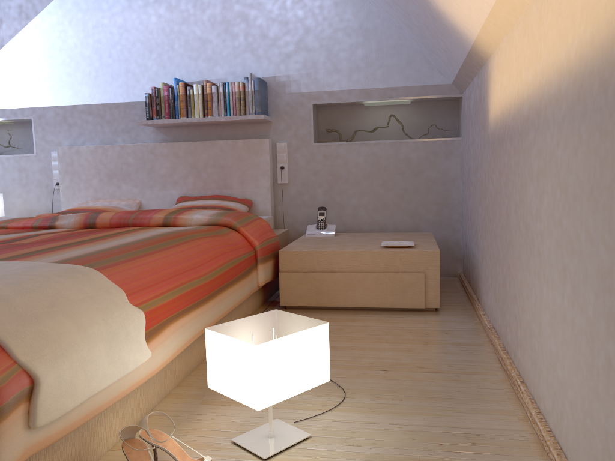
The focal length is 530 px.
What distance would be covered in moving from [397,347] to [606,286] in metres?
1.31

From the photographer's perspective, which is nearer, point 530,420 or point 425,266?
point 530,420

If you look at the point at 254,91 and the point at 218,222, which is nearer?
the point at 218,222

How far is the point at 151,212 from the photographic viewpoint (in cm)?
293

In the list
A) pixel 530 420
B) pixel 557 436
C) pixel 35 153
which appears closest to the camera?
pixel 557 436

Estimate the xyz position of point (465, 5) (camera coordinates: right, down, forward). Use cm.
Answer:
(62, -88, 209)

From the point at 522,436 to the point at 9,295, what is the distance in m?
1.37

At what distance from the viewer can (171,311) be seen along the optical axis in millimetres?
1733

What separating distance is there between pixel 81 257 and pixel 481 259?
1876 mm

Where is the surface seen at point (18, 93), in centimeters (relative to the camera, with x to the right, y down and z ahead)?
(-224, -106, 412)

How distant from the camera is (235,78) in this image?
3803 millimetres

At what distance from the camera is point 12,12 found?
4.06m

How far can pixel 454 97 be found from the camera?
3683mm

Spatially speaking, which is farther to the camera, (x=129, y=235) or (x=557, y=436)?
(x=129, y=235)

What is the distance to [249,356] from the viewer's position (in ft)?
4.33

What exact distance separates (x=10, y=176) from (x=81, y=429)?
3503 mm

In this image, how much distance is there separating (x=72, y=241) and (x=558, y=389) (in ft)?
5.98

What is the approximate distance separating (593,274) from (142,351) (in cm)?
116

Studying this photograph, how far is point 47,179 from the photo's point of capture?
164 inches

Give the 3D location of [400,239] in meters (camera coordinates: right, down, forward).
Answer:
(0.56, 0.06, 3.23)

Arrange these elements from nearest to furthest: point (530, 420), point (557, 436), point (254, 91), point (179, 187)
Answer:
point (557, 436), point (530, 420), point (254, 91), point (179, 187)

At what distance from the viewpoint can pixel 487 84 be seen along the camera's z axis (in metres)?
2.45

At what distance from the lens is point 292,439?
1.48 metres
